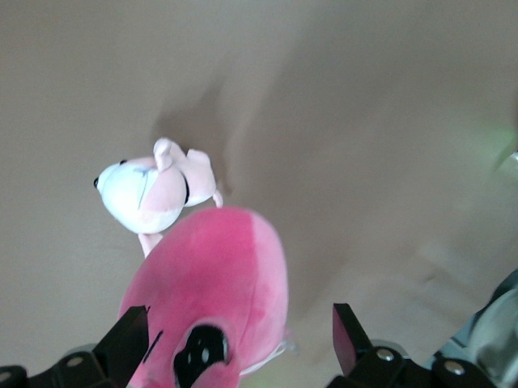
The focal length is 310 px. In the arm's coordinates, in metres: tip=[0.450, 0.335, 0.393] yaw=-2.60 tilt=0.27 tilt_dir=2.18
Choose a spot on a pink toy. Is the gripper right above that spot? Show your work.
Pink toy: pixel (211, 284)
Where the gripper would land: (241, 276)
Error right in the image ≈ -0.018 m
Error up in the image ≈ -0.002 m
Image right, in the arm's axes = (cos(yaw), sin(yaw)) = (cos(-2.60), sin(-2.60)) = (-0.857, -0.516)
Image up, in the arm's axes = (-sin(yaw), cos(yaw)) = (0.516, -0.857)
Move = error right × image right + error up × image up = -0.018 × (-0.857, -0.516) + (-0.002) × (0.516, -0.857) = (0.014, 0.011) m
Target = tip + move = (0.450, 0.335) + (0.014, 0.011) = (0.464, 0.346) m
Distance to move = √(0.014² + 0.011²) = 0.018 m
Lined up (within 0.02 m)? 0.018 < 0.02, so yes
